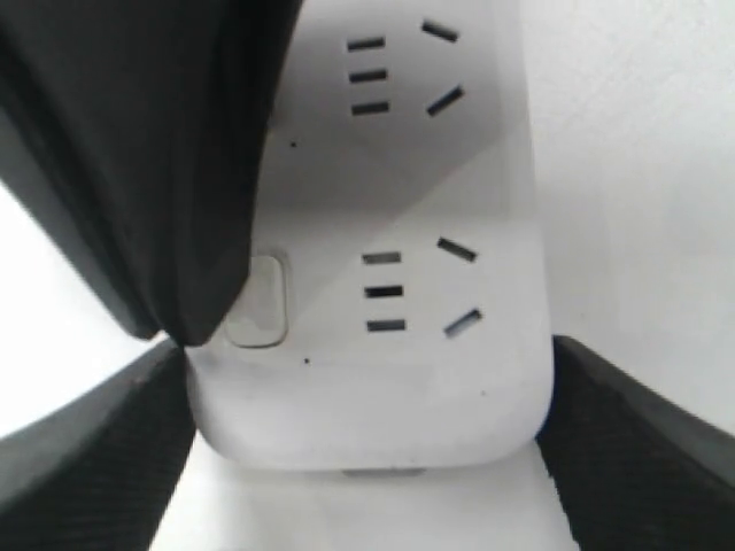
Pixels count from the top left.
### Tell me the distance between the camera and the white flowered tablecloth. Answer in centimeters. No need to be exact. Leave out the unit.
Not in this picture.

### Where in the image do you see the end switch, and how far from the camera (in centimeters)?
[260, 302], 10 cm

